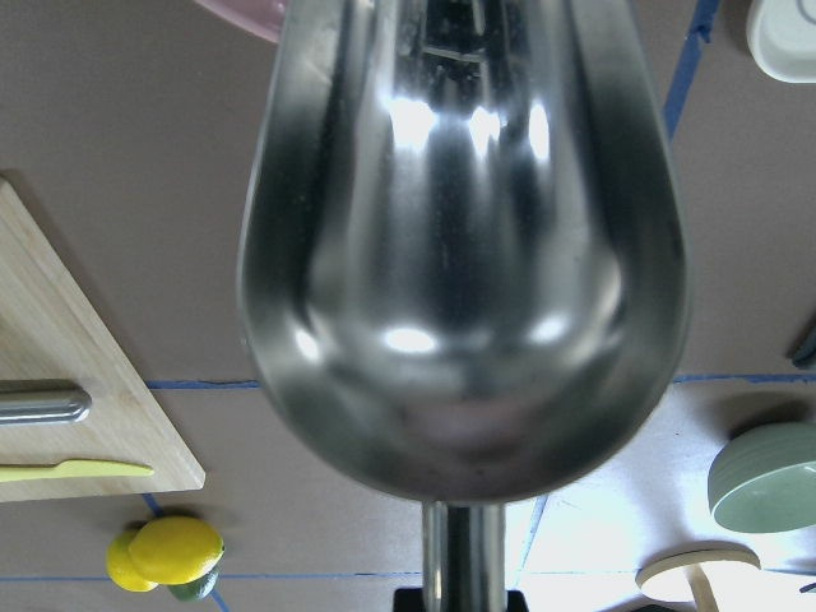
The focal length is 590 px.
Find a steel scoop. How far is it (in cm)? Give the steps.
Pixel: (423, 383)
Endpoints: (241, 251), (684, 251)
Size in the image = 684 − 241 = 443 px
Real size ≈ 9.9 cm
Distance from the camera = focal length × real size / size in the image = 590 × 9.9 / 443 = 13.2 cm
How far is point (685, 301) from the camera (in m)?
0.129
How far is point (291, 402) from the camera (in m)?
0.143
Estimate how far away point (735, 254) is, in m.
0.370
